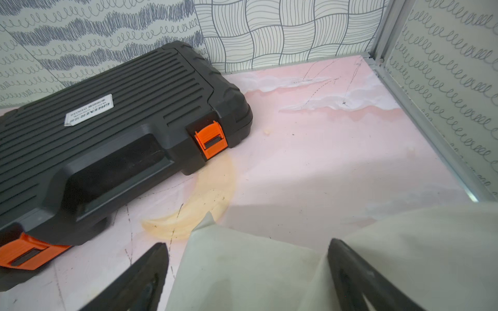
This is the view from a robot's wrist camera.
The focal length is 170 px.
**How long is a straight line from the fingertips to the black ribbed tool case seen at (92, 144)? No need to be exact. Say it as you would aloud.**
Twenty-four centimetres.

